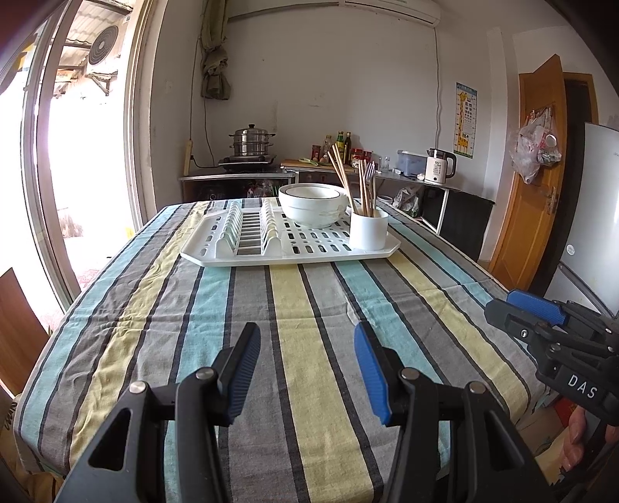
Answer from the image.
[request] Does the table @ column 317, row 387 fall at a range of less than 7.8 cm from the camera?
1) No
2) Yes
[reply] 1
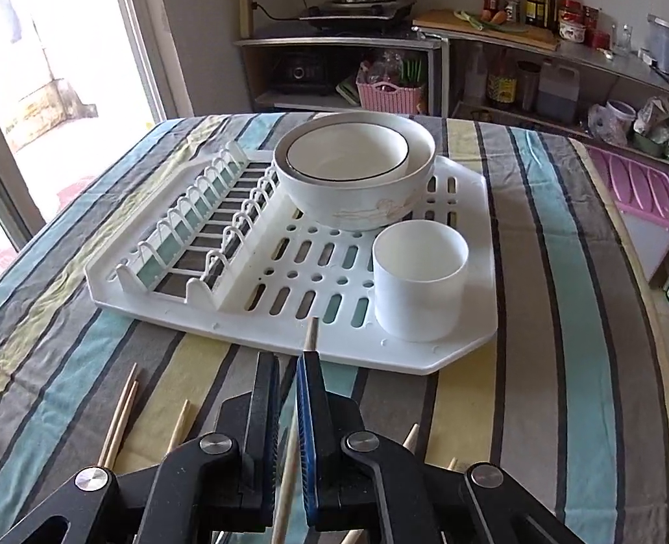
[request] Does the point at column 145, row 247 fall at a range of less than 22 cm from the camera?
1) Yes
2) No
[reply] 2
